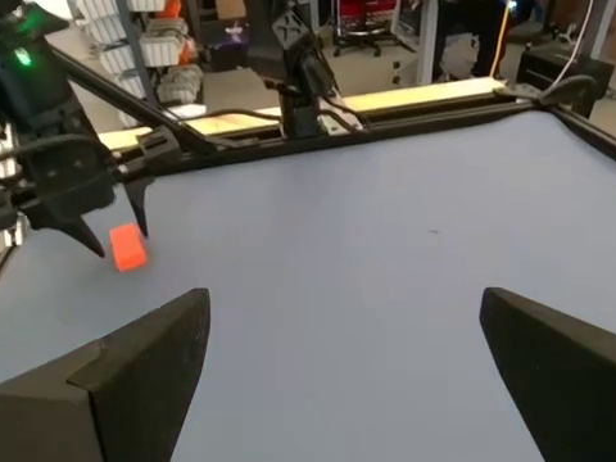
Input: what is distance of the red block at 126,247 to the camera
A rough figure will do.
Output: Around 0.42 metres
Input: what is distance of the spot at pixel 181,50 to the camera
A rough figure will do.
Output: Around 2.51 metres
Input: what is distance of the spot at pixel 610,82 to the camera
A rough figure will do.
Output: Around 2.73 metres
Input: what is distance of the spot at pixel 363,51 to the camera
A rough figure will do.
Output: Around 3.51 metres
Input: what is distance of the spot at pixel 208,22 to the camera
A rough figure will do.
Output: Around 3.20 metres
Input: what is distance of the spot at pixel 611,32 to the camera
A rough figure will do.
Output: Around 3.04 metres
